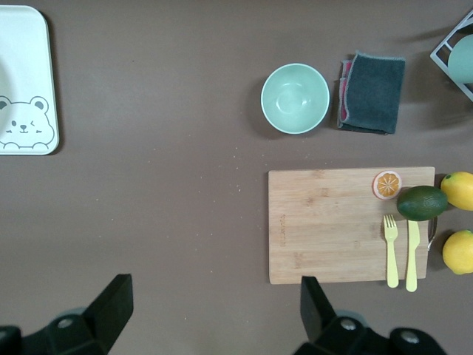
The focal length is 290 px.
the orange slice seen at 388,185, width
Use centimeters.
roughly 5.9 centimeters
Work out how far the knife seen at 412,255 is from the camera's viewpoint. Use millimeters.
roughly 582 millimeters
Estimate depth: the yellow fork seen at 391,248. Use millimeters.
roughly 579 millimeters
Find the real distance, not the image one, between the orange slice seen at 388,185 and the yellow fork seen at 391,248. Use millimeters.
roughly 132 millimeters
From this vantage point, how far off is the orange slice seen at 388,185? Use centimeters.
roughly 55.8 centimeters
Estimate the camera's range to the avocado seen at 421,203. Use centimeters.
roughly 51.1 centimeters
